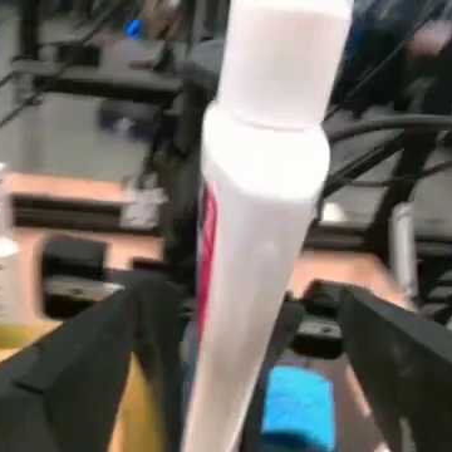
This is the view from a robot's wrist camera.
Query: Lateral offset, tool tip to the bottle at (259, 214)?
Result: right by 4 mm
Query: For the bottle at (259, 214), give the up-or-down offset from the gripper's boresight in the wrist image.
[A] down by 27 mm
[B] up by 27 mm
Result: B
